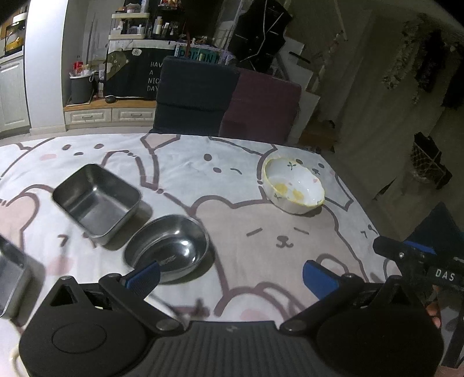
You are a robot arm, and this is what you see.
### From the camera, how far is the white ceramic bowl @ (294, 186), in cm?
48.4 cm.

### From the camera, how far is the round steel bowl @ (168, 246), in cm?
30.1 cm.

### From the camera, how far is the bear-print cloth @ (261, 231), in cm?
37.8 cm.

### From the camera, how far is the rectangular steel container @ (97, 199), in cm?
32.1 cm.

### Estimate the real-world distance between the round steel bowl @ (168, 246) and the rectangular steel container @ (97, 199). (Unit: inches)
6.2 in.

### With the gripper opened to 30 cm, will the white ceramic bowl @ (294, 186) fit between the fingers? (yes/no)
Yes.

